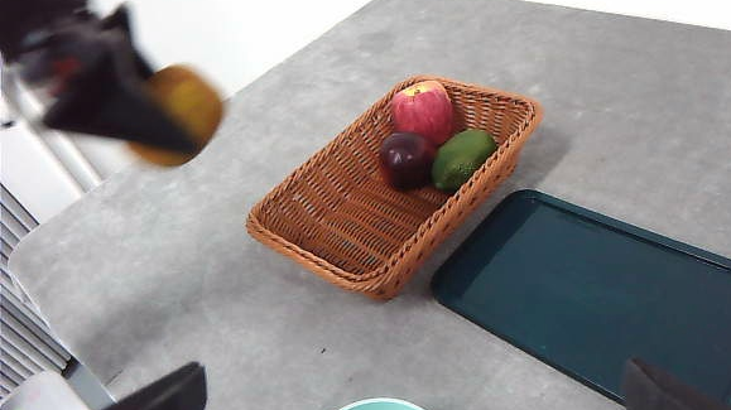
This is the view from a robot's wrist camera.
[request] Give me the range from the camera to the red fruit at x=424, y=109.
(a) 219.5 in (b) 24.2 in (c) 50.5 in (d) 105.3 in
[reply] (b) 24.2 in
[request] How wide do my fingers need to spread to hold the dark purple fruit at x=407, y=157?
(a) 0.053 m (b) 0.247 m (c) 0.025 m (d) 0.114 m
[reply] (a) 0.053 m
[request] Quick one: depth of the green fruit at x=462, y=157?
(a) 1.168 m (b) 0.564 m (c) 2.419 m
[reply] (b) 0.564 m
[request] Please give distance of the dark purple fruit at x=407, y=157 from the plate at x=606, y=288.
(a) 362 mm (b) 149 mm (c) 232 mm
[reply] (c) 232 mm
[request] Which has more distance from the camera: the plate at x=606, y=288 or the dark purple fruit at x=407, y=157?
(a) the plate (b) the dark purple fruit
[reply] (b) the dark purple fruit
